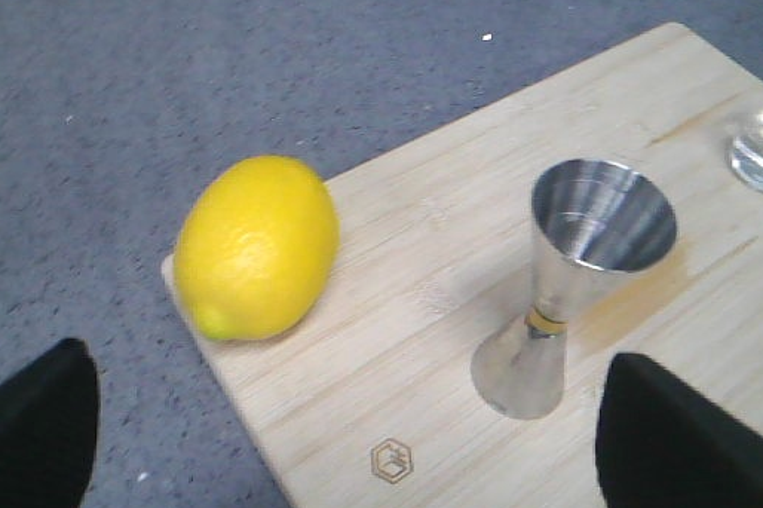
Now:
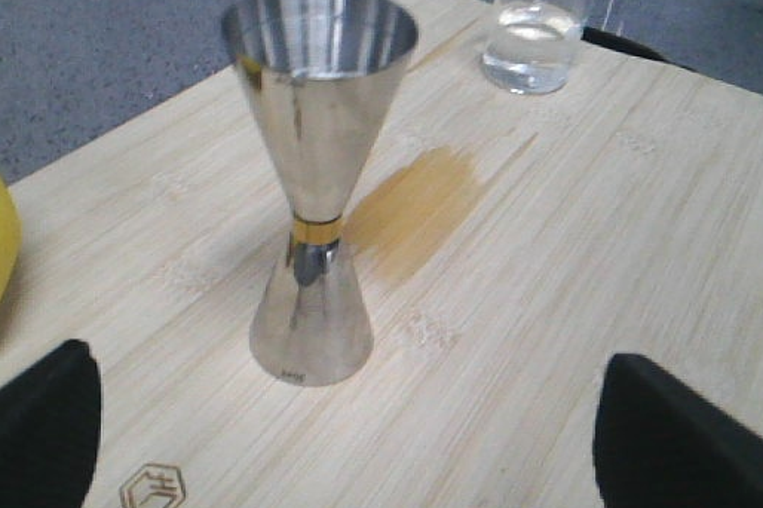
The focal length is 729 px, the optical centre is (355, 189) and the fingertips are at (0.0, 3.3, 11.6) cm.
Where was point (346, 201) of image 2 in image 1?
[577, 311]
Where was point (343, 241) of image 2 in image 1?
[564, 331]
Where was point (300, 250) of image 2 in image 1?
[530, 328]
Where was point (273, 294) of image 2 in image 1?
[499, 343]
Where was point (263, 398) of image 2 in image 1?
[474, 414]
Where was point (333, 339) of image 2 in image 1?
[535, 391]
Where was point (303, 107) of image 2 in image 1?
[575, 276]
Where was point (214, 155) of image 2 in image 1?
[472, 190]
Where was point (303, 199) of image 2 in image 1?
[545, 303]
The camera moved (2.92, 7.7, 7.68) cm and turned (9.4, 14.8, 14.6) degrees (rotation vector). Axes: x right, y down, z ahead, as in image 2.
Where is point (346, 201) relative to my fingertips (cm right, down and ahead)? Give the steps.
In image 1: (577, 311)
Lens distortion: small
Corrected for the turn = (577, 311) rotated by (-9.4, -14.8, -14.6) degrees = (426, 392)
Parallax in y = 392 - 201 = 191 px
Pixels from centre = 392 - 189 = 203 px
Depth = (focal length × move down - pixels from centre × move ahead) / parallax = (729 × 7.7 - 203 × 7.68) / 191 = (5613.3 - 1559.04) / 191 = 4054.26 / 191 = 21.2 cm
Right of the camera = (x - centre x) × depth / focal length = (346 - 355) × 21.2 / 729 = -0.3 cm
Down from the camera = (y - centre y) × depth / focal length = (201 - 189) × 21.2 / 729 = 0.3 cm
Offset = (right, down, depth) - fingertips = (-0.3, 0.3, 21.2) - (0.0, 3.3, 11.6) = (-0.3, -3.0, 9.6) cm
Would closing now pinch that exact spot? no
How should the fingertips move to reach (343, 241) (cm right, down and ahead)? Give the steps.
In image 1: (564, 331)
Lens distortion: small
Corrected for the turn = (564, 331) rotated by (-9.4, -14.8, -14.6) degrees = (420, 416)
Parallax in y = 416 - 241 = 175 px
Pixels from centre = 416 - 189 = 227 px
Depth = (focal length × move down - pixels from centre × move ahead) / parallax = (729 × 7.7 - 227 × 7.68) / 175 = (5613.3 - 1743.36) / 175 = 3869.94 / 175 = 22.1 cm
Right of the camera = (x - centre x) × depth / focal length = (343 - 355) × 22.1 / 729 = -0.4 cm
Down from the camera = (y - centre y) × depth / focal length = (241 - 189) × 22.1 / 729 = 1.6 cm
Offset = (right, down, depth) - fingertips = (-0.4, 1.6, 22.1) - (0.0, 3.3, 11.6) = (-0.4, -1.7, 10.5) cm
Would closing now pinch that exact spot? no
